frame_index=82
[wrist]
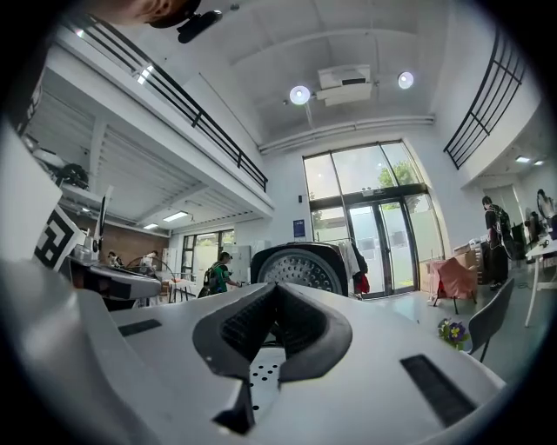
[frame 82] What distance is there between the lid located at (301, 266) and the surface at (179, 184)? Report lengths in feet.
approximately 9.7 feet
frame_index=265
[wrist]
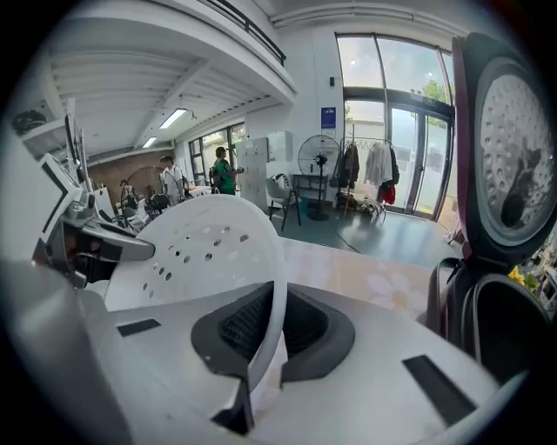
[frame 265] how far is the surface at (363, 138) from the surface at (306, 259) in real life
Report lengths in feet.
approximately 9.6 feet
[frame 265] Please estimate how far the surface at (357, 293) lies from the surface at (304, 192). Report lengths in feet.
approximately 9.1 feet
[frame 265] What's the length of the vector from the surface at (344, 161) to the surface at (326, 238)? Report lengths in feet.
approximately 5.1 feet
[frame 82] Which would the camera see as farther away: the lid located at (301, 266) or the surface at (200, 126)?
the surface at (200, 126)
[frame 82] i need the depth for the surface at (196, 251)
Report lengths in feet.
approximately 16.1 feet
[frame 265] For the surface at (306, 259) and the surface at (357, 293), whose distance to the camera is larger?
the surface at (306, 259)
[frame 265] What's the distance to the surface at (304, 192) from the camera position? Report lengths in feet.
approximately 9.4 feet
